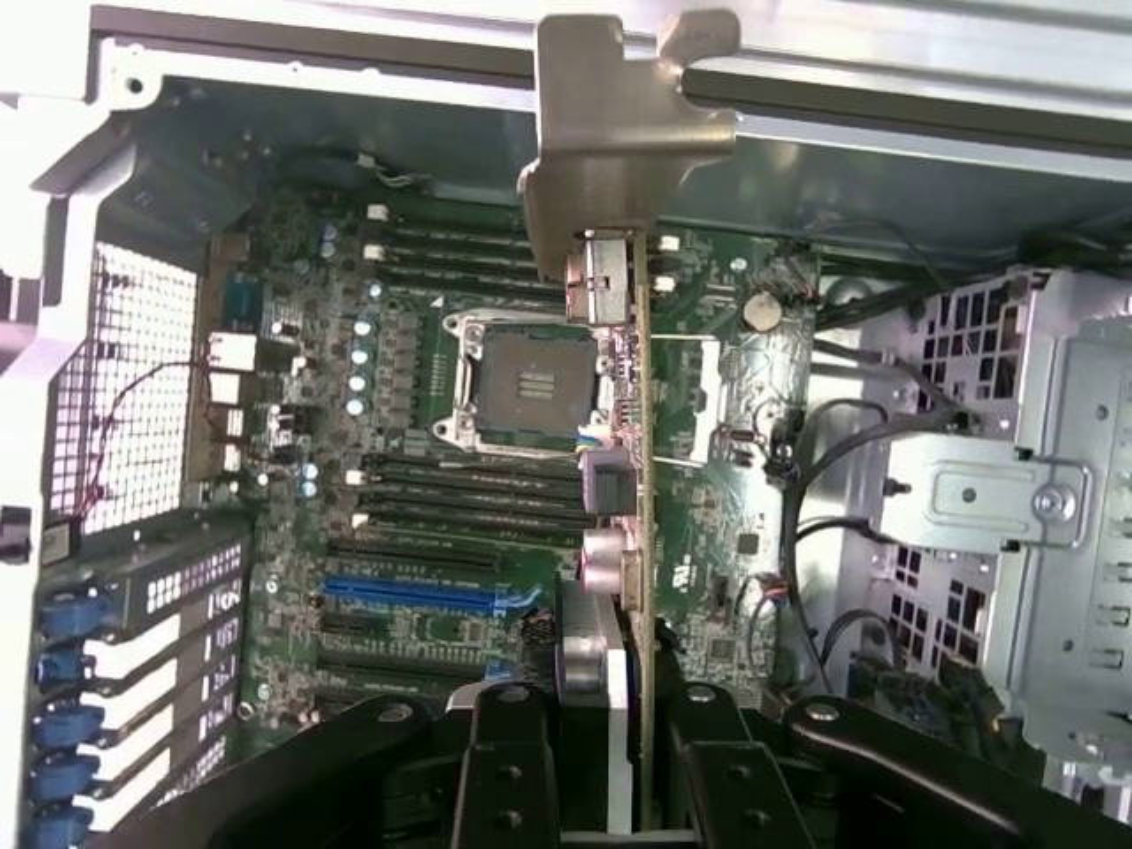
Suppose a toss meant for the silver bracket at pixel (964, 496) hit the CPU socket instead. Did it go wide to the left or right of the target, as seen by the camera?

left

Which piece, left or right, would the silver bracket land in if the picture were sliced top to bottom at a point between the silver bracket and the CPU socket?

right

